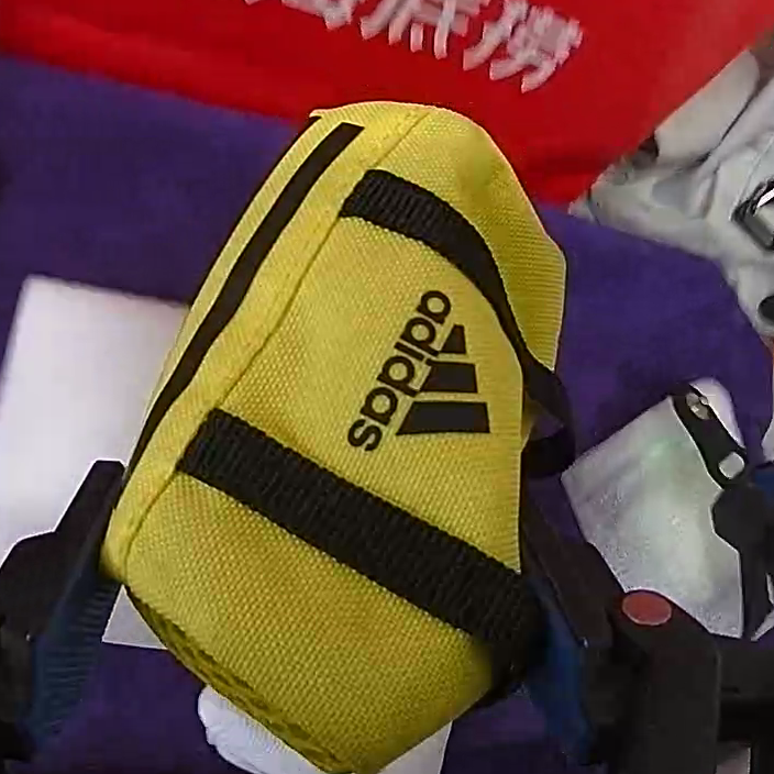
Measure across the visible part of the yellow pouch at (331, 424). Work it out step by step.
Physical span ≈ 5.5 cm
Edge pixels: (164, 364), (521, 493)
Apparent span = √((521 - 164)² + (493 - 364)²) = 380 px
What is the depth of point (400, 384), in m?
0.087
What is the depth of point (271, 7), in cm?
16.7
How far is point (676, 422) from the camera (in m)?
0.215
